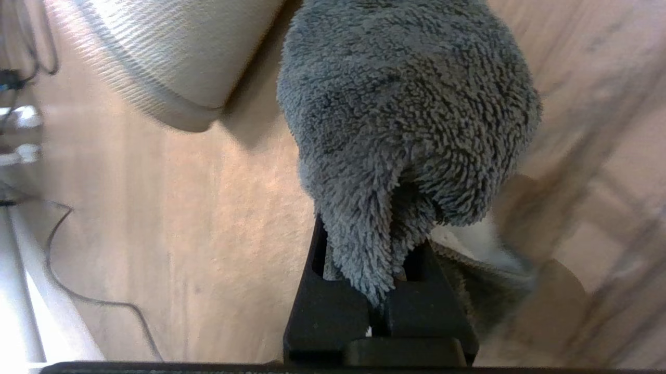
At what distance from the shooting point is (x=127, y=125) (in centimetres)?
50.5

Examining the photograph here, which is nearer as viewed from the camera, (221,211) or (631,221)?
(631,221)

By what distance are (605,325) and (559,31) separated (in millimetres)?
169

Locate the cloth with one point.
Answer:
(406,104)

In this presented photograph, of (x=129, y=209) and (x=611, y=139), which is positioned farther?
(x=129, y=209)

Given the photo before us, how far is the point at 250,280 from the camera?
0.377 m

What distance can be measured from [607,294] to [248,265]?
311 mm

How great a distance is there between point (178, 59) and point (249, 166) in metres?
0.130

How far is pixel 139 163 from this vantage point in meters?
0.504

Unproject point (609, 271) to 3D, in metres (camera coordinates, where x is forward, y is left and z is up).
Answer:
(0.189, -0.155, -0.047)

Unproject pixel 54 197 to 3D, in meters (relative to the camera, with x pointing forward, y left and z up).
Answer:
(0.913, 0.767, -0.023)

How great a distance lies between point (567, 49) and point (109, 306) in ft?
3.140

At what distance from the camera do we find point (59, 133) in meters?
0.758

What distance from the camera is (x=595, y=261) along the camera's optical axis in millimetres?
192

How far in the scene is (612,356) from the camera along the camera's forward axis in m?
0.197

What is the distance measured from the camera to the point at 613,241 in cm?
18.4

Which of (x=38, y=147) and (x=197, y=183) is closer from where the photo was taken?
(x=197, y=183)

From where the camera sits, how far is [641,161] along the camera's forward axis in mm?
165
